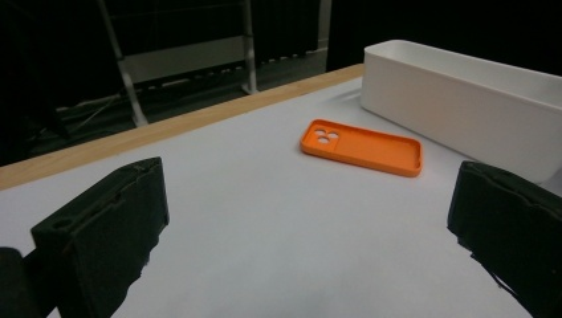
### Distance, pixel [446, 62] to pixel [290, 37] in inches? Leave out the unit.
92.1

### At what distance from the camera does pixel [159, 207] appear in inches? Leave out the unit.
3.1

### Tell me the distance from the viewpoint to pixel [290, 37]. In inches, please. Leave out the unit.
100.8

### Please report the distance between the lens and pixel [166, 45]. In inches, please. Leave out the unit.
72.1

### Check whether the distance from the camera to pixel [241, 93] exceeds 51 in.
Yes

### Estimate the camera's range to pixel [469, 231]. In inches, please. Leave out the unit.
3.1

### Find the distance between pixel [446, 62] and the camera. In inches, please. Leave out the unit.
16.8

